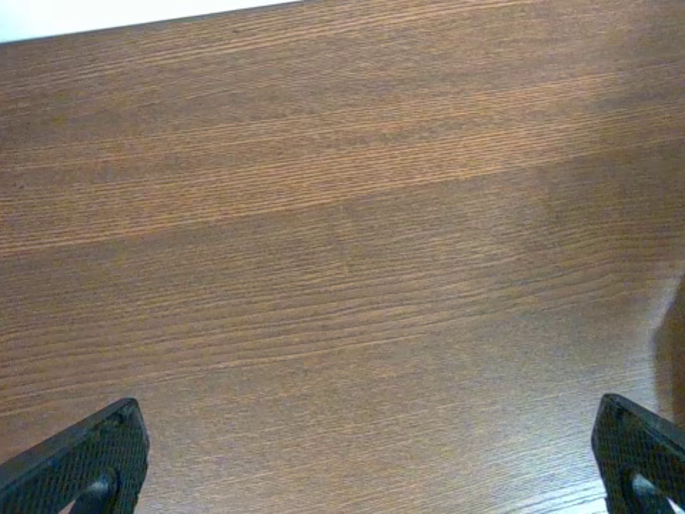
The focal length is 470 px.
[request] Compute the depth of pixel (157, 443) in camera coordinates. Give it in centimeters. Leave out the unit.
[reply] 32.3
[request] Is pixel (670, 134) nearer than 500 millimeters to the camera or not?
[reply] Yes.
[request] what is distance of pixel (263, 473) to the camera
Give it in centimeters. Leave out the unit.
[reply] 32.1
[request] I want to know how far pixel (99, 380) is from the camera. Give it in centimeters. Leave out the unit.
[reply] 32.5
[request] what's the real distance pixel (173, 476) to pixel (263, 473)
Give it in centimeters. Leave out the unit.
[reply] 6.1
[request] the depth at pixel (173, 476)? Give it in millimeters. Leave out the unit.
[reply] 322
